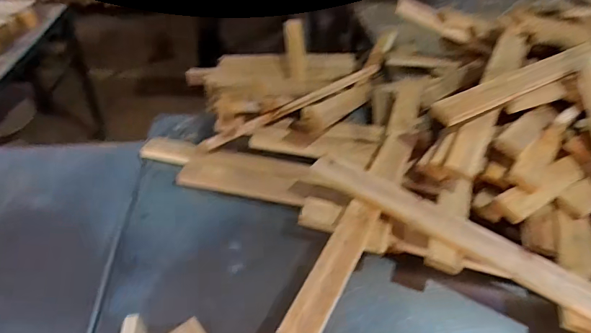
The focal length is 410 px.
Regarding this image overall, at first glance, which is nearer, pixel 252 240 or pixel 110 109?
pixel 252 240

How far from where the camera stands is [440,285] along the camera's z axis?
711mm

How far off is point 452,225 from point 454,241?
1.26 inches

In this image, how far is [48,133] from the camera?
7.136 feet

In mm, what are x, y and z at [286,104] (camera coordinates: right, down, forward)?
(-21, -144, 953)

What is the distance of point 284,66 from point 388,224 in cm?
91.3

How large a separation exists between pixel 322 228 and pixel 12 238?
0.58m

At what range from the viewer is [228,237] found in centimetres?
79.2

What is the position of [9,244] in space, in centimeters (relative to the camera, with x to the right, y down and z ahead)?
(-52.7, 14.4, 76.1)

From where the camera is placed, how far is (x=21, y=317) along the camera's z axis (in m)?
0.68

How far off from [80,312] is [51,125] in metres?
1.81

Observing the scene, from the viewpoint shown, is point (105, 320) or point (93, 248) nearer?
point (105, 320)

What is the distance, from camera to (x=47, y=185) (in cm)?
89.3

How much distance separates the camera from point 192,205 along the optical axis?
2.757 ft

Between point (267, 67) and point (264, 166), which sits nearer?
point (264, 166)

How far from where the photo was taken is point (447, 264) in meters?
0.65

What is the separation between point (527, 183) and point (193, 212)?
628mm

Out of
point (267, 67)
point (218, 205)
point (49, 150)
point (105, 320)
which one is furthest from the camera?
point (267, 67)

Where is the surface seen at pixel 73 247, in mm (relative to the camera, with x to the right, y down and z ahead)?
(-407, 149, 758)

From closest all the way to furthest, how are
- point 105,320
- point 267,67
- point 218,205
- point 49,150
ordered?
point 105,320, point 218,205, point 49,150, point 267,67

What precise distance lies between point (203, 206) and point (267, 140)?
0.20 meters

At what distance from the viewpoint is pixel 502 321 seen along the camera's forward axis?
2.178 ft

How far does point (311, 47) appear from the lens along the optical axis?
181.3 cm
